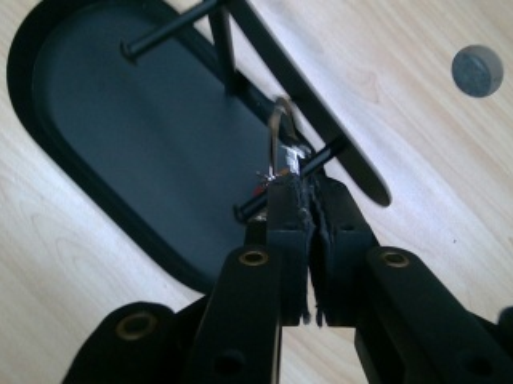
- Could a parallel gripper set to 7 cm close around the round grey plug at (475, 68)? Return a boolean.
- true
